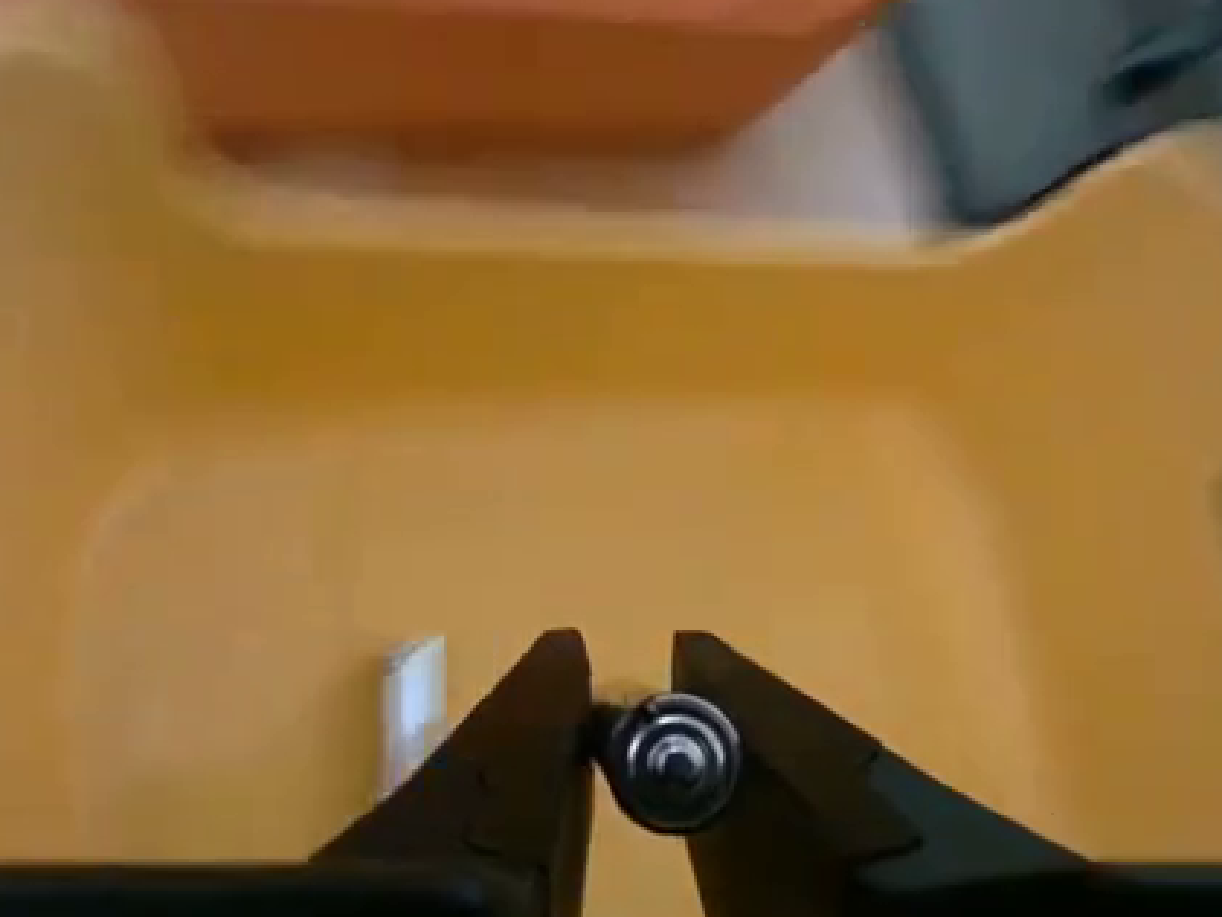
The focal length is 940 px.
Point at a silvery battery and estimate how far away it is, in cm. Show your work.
Position in the image: (671, 761)
Edge pixels: (612, 791), (739, 733)
Apparent size = sqrt((739 - 612)^2 + (791 - 733)^2) = 140 px
Actual size: about 1.2 cm
Distance = focal length * actual size / apparent size = 940 * 1.2 / 140 = 8.1 cm
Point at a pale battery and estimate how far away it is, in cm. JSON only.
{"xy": [410, 703], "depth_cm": 15.8}
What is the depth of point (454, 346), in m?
0.153
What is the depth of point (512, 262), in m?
0.139
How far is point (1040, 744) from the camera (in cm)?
18.4
